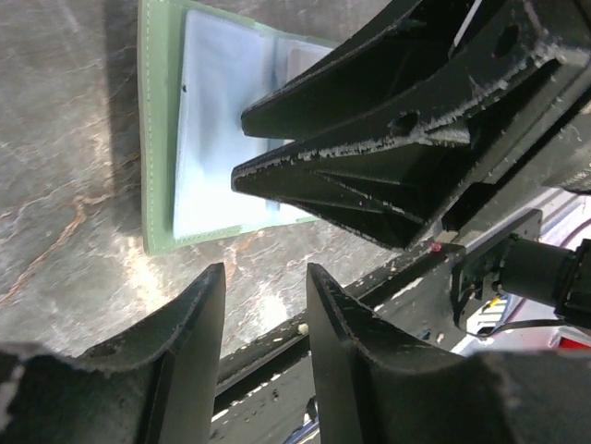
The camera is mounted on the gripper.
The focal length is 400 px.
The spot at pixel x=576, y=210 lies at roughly 63 cm from the camera.
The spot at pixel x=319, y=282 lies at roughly 12 cm from the camera.
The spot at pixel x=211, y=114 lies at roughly 18 cm from the camera.
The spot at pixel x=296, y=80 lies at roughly 17 cm from the camera.
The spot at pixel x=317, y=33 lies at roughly 22 cm from the camera.
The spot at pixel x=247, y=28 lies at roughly 19 cm from the camera.
